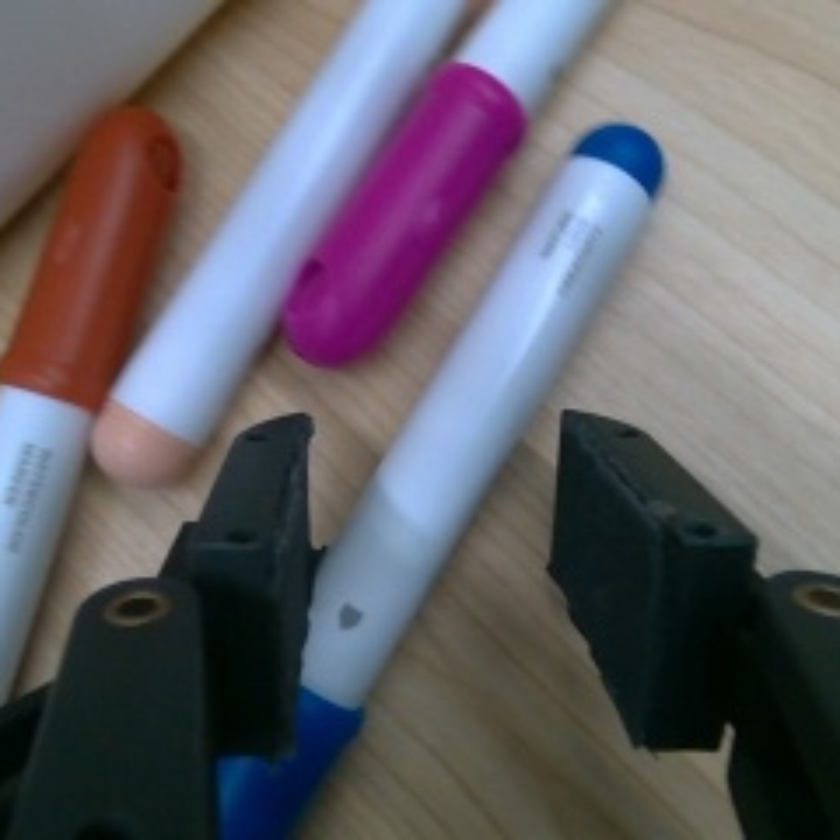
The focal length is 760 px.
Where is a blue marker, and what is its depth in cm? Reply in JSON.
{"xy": [488, 393], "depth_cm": 10.2}
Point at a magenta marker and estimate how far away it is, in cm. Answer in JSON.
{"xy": [449, 148], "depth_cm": 10.7}
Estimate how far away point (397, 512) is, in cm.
10.1
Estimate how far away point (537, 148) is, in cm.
12.1
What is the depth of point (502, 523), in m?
0.110
